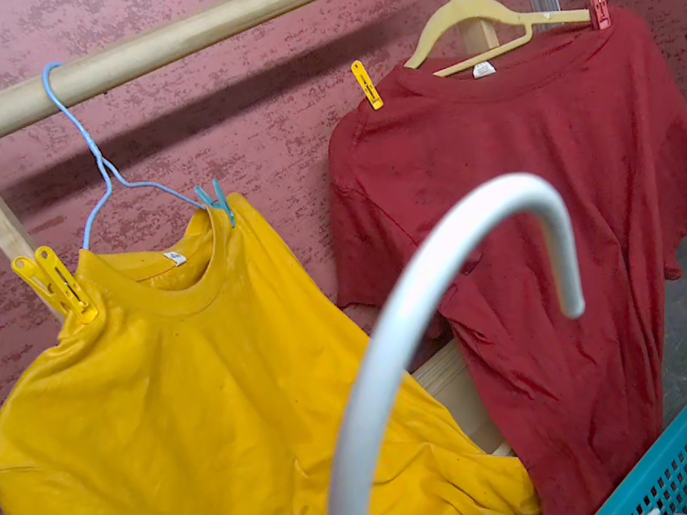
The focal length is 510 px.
Q: distance from camera to point [95, 202]?
A: 0.629 m
Q: What's the length of the vector from point [348, 17] to point [438, 504]?
A: 0.605 m
Q: If you stretched a string from point [297, 377] straight to point [506, 398], how long would it be?
A: 0.246 m
Q: Estimate how far point [270, 312] lies from point [445, 115] in the physical scene.
A: 0.304 m
Q: Which is nearest the camera out of point [438, 504] and point [348, 17]?
A: Point [438, 504]
Q: Camera distance of point [506, 398]?
A: 0.587 m
